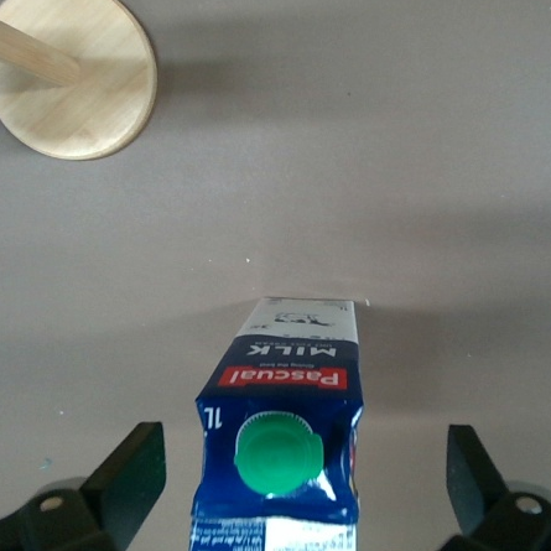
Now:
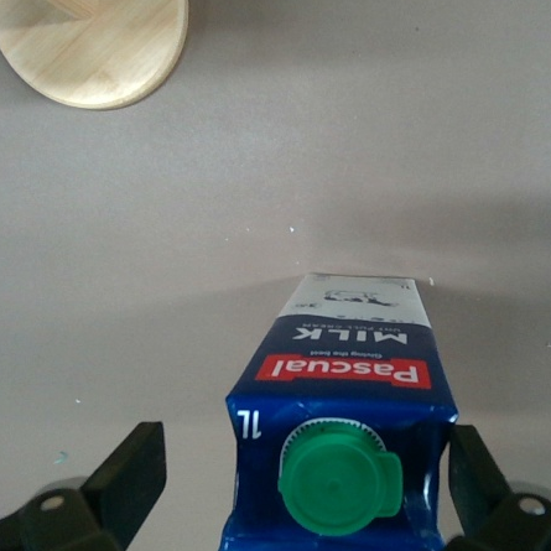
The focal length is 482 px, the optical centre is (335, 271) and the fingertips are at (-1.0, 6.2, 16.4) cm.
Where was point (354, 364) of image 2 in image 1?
[292, 373]
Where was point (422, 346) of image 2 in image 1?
[347, 357]
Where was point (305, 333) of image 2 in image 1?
[256, 350]
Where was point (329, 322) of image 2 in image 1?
[277, 340]
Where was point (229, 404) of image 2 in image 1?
[198, 404]
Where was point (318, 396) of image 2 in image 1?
[264, 396]
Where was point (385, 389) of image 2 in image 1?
[313, 390]
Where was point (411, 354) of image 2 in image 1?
[336, 364]
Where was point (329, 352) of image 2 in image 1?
[274, 364]
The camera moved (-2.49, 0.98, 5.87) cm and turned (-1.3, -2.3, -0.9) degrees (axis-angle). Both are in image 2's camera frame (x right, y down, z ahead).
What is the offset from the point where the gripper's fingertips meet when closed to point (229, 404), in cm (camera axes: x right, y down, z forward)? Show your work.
Match in image 1: (198, 404)
Lens distortion: small
With the camera's turn undone = (198, 404) rotated by (1.3, 2.3, 0.9) degrees = (217, 389)
Shift in y = 389 - 404 = -15 px
Pixels from centre = 389 - 271 = 118 px
Depth = (focal length * move down - pixels from centre * move ahead) / shift = (482 * 0.98 - 118 * 5.87) / (-15) = (472.36 - 692.66) / (-15) = -220.3 / (-15) = 14.7 cm
Right of the camera = (x - centre x) * depth / focal length = (229 - 335) * 14.7 / 482 = -3.2 cm
Down from the camera = (y - centre y) * depth / focal length = (404 - 271) * 14.7 / 482 = 4.1 cm
Offset = (right, down, depth) - fingertips = (-3.2, 4.1, 14.7) - (-1.0, 6.2, 16.4) = (-2.2, -2.1, -1.7) cm
Between the fingers? no
